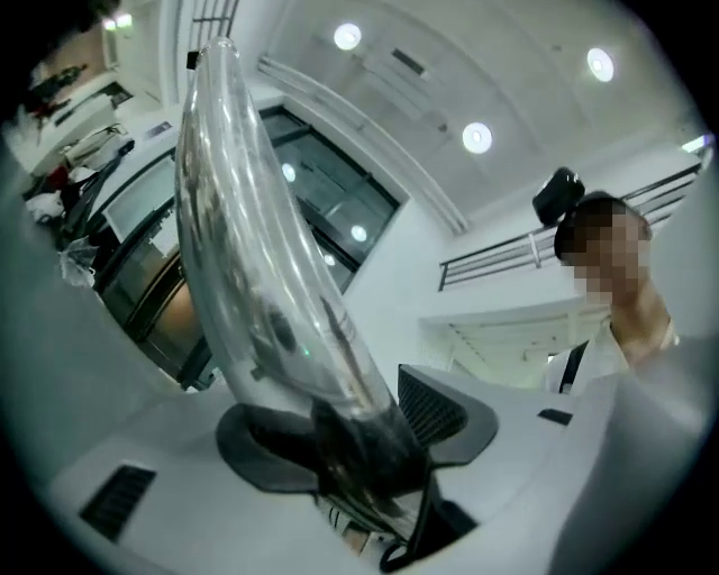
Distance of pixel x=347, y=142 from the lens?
approximately 2867 millimeters

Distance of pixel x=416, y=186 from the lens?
approximately 3329 millimeters

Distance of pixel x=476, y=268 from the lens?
approximately 2362 millimeters

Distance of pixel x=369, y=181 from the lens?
approximately 3279 millimeters

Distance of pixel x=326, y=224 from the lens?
approximately 2425 millimeters

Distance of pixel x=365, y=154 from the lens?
approximately 2943 millimeters

